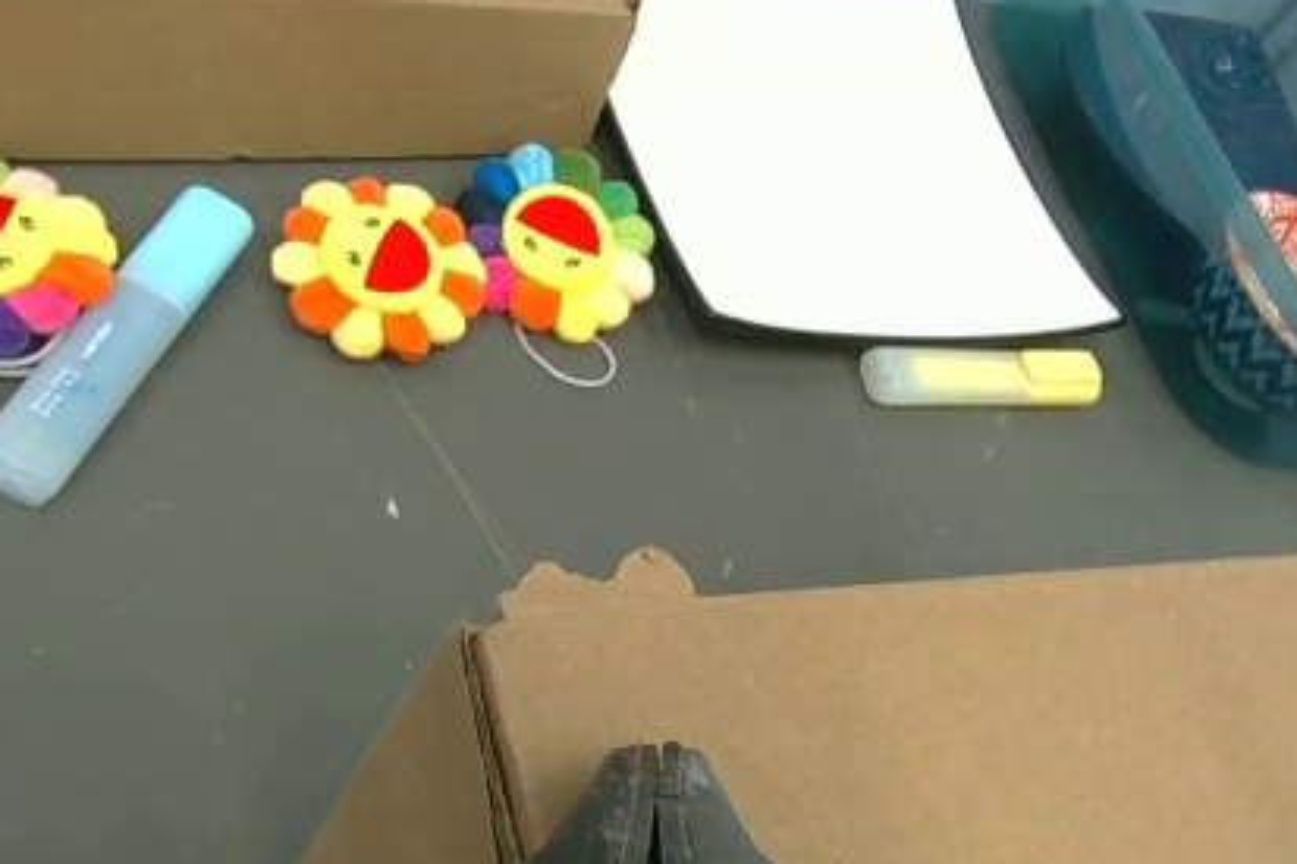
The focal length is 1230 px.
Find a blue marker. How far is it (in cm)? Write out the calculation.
Position in the image: (58, 413)
Opposite edges: (80, 319), (145, 373)
Size in pixels = √((145 − 80)² + (373 − 319)²) = 85 px
Physical size ≈ 2.2 cm
Distance = focal length × physical size / size in pixels = 1230 × 2.2 / 85 = 31.8 cm
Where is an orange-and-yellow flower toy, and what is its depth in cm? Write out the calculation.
Position in the image: (381, 265)
Opposite edges: (293, 211), (466, 326)
Size in pixels = √((466 − 293)² + (326 − 211)²) = 208 px
Physical size ≈ 6.4 cm
Distance = focal length × physical size / size in pixels = 1230 × 6.4 / 208 = 37.8 cm
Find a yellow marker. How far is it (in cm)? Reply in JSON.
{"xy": [902, 375], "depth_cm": 47.3}
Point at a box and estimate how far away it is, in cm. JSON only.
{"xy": [10, 7], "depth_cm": 33.2}
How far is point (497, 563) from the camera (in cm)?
37.8
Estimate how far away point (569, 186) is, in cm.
42.6
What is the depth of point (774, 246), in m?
0.467
